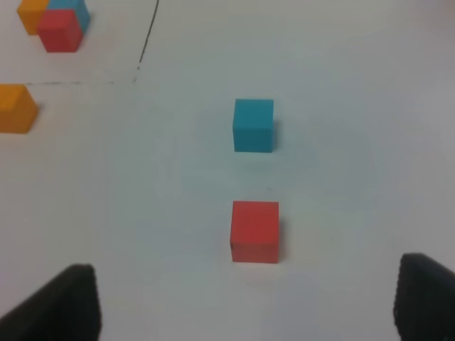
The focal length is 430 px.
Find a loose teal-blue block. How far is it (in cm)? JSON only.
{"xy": [254, 126], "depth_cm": 42.9}
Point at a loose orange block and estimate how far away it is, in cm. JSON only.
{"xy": [14, 108], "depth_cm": 47.2}
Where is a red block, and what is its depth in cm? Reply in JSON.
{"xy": [255, 230], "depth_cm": 35.7}
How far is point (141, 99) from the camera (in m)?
0.519
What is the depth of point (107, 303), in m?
0.361
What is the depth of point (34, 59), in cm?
57.8
